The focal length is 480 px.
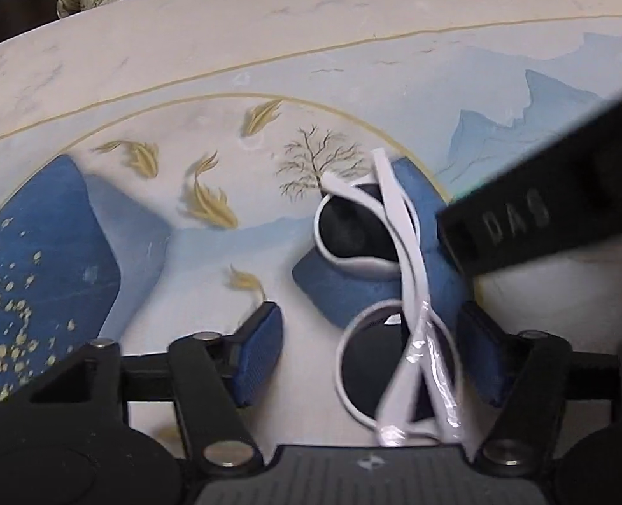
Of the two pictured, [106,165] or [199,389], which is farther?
[106,165]

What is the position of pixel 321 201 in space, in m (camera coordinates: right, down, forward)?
(0.004, -0.023, 0.210)

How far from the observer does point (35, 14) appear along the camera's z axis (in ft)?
7.67

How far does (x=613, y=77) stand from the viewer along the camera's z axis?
0.829 ft

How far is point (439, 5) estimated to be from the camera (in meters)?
0.32

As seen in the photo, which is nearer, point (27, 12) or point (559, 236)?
point (559, 236)

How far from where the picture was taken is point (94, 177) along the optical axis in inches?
9.21

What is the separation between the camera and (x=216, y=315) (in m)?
0.18

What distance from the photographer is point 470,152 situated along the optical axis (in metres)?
0.22

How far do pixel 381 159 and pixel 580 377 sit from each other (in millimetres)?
131

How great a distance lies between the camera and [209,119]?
25.3cm

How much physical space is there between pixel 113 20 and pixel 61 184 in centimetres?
20.9

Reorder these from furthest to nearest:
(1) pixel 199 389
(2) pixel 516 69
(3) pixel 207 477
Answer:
(2) pixel 516 69 > (1) pixel 199 389 > (3) pixel 207 477

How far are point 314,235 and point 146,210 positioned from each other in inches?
3.23

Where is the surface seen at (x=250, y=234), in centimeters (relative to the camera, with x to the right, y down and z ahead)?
(-2.6, -0.7, 20.2)

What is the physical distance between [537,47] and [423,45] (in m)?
0.08

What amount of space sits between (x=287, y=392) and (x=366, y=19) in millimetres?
267

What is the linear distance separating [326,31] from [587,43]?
0.634 ft

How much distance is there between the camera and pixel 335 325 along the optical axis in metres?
0.17

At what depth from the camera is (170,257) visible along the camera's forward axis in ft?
0.65

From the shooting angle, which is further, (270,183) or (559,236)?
(270,183)

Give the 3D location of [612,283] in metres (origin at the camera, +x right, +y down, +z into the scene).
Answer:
(0.122, 0.016, 0.167)

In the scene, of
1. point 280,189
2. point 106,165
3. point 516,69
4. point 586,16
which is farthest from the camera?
point 586,16
